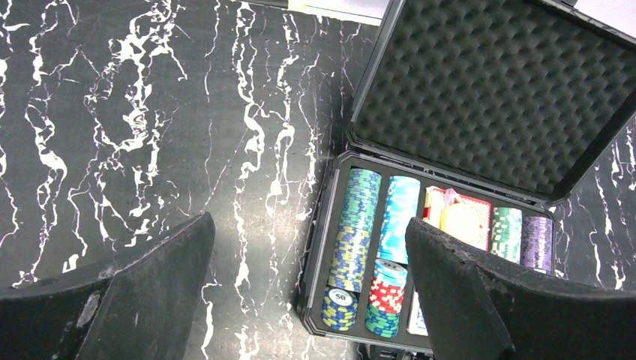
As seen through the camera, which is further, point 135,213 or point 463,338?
point 135,213

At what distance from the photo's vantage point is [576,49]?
0.365 meters

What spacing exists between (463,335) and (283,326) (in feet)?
1.073

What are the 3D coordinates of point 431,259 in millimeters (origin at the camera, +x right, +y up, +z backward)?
(43, -27, -115)

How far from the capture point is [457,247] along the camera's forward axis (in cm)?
10.3

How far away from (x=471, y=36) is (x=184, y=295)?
0.382 meters

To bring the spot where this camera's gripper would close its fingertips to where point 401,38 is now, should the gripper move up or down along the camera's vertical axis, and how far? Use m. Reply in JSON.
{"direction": "up", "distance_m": 0.174}

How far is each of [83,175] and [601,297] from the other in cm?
42.5

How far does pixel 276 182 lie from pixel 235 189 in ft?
0.168

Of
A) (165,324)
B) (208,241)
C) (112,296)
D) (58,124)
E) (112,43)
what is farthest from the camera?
(112,43)

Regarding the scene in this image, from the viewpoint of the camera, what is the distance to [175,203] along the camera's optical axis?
1.225 ft

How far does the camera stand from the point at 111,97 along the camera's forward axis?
1.223 feet

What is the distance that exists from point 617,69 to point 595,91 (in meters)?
0.029

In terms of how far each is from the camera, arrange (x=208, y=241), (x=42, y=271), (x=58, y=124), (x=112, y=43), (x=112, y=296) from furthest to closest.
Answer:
(x=112, y=43) > (x=58, y=124) > (x=42, y=271) > (x=208, y=241) > (x=112, y=296)

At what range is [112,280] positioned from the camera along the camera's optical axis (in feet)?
0.249

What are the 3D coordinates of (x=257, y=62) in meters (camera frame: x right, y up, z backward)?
(-0.072, 0.159, -0.426)

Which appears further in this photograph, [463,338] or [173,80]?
[173,80]

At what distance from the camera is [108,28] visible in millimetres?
384

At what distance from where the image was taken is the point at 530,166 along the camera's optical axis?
43.9 cm

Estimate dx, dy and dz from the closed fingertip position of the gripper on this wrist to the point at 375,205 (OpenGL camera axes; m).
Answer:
(0.074, -0.007, -0.219)

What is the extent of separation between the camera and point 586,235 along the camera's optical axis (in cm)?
52.7

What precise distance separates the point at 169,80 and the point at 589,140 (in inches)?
21.47

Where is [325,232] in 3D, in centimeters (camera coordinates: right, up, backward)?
(1.5, -5.4, -36.0)

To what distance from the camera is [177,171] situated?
0.379m

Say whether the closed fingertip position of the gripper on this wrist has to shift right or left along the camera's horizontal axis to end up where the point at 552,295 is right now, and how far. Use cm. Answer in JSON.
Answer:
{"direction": "right", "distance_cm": 4.6}

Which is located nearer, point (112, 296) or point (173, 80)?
point (112, 296)

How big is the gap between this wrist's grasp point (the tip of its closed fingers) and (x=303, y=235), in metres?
0.261
